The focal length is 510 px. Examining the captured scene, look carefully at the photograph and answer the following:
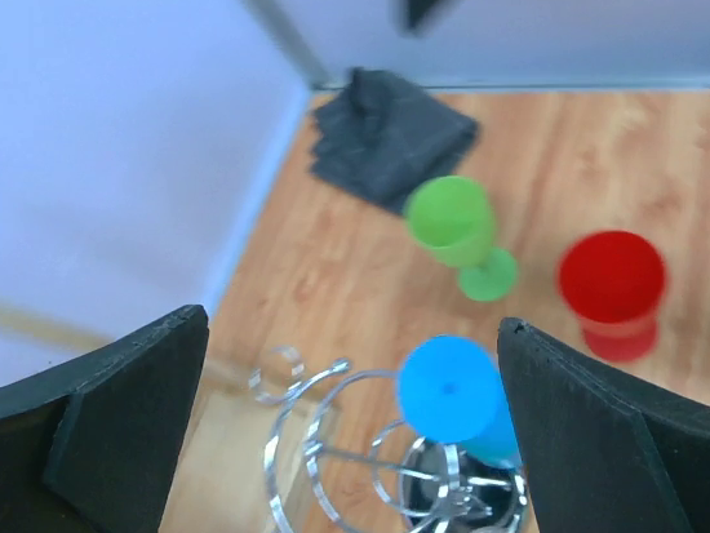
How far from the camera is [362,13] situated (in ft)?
2.535

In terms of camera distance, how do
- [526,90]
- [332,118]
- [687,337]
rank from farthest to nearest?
[332,118], [526,90], [687,337]

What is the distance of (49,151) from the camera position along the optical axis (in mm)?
614

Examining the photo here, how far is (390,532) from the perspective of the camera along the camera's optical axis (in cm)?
56.8

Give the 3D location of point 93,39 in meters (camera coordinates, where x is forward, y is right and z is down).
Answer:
(0.633, -0.335, -0.291)

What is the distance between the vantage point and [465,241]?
486 millimetres

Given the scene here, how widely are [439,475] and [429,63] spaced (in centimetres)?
62.8

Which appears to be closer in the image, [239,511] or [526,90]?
[239,511]

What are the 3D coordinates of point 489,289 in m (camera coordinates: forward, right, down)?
(0.623, 0.166, 0.028)

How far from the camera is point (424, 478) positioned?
0.542m

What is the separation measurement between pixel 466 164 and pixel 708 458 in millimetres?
684

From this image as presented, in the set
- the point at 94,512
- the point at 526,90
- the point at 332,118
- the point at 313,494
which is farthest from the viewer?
the point at 332,118

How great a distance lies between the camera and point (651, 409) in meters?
0.080

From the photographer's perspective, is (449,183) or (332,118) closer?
(449,183)

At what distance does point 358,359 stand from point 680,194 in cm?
43.1

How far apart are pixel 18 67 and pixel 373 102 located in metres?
0.455

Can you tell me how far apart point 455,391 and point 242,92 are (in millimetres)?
671

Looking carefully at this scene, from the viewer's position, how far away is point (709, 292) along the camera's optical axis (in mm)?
517

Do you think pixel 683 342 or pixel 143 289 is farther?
pixel 143 289

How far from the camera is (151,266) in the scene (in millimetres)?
761

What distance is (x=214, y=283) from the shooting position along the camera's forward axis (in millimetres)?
853

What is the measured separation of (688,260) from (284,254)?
53.9 centimetres

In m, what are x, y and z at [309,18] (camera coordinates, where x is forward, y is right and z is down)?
(0.828, -0.076, -0.413)
